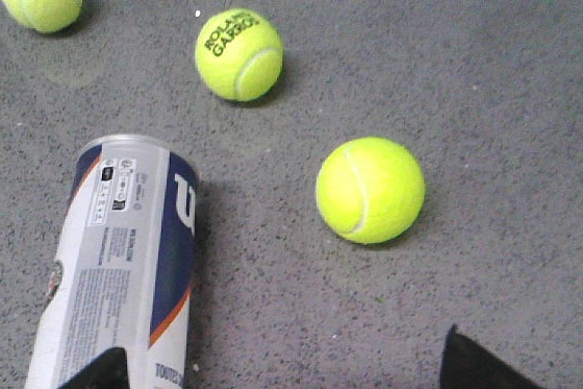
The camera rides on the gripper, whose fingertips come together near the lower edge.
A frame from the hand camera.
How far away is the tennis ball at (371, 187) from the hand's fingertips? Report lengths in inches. 7.6 inches
